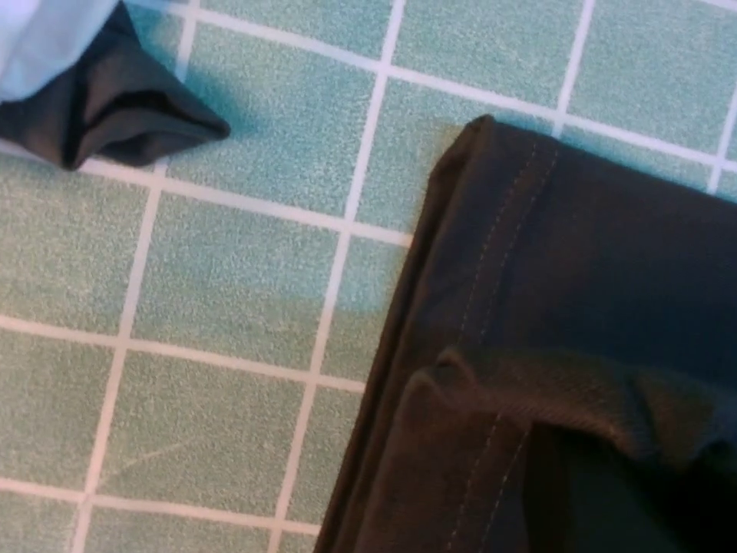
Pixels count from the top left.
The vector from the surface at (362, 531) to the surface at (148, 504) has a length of 2.1 inches.
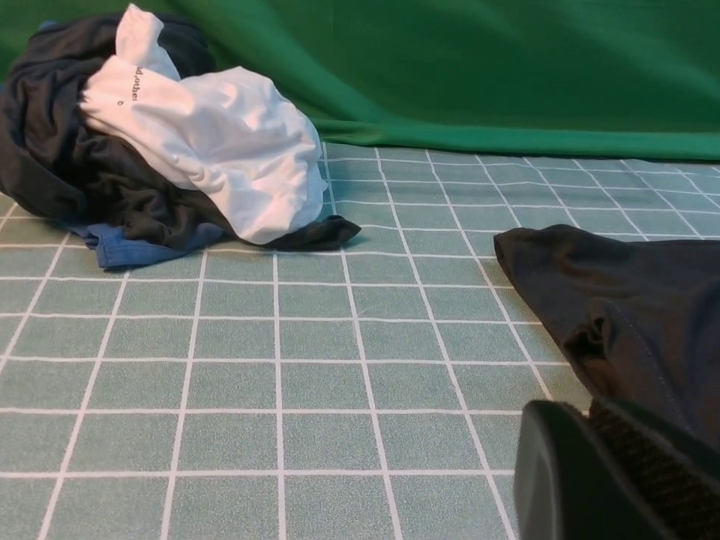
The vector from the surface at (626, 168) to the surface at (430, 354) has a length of 14.4 inches.
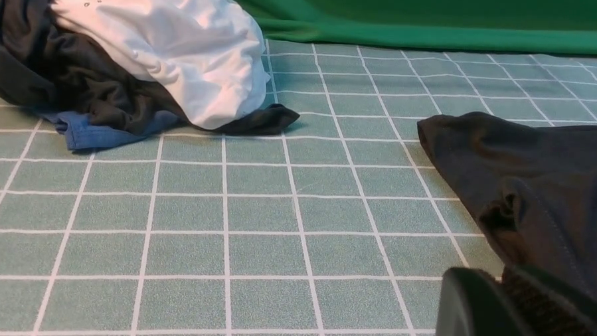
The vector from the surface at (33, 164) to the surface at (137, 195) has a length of 3.2 inches.
